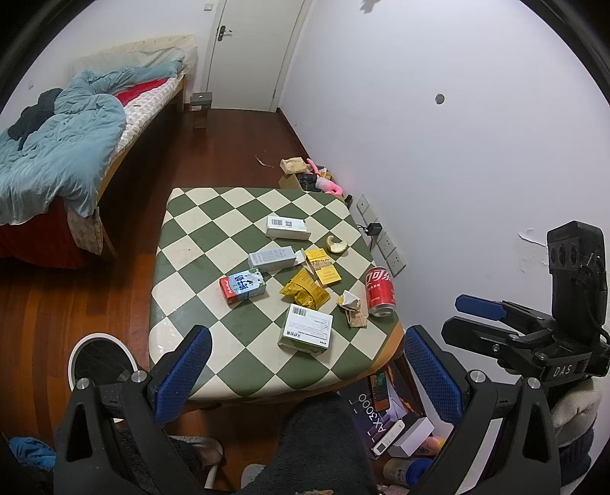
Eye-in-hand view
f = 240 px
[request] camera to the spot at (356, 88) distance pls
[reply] around 1059 millimetres
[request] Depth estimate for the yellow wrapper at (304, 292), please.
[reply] around 480 millimetres
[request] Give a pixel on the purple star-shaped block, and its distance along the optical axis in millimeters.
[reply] There isn't a purple star-shaped block in this view.
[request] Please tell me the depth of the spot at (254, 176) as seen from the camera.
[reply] around 1483 millimetres
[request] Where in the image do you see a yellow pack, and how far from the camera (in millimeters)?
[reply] (323, 267), 572 millimetres
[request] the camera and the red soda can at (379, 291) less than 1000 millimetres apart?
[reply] yes
